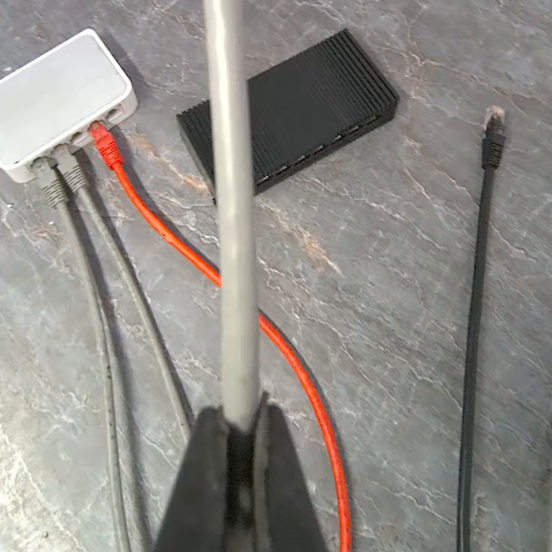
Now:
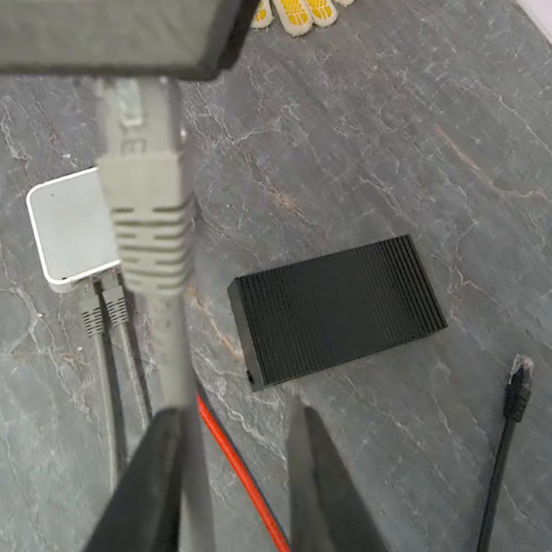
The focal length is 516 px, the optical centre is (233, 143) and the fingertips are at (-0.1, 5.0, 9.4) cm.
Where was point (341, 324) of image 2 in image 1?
[290, 126]
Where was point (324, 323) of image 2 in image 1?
[274, 133]
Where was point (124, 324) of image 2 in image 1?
[84, 189]
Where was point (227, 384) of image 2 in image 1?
[196, 215]
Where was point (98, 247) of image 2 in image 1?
[43, 128]
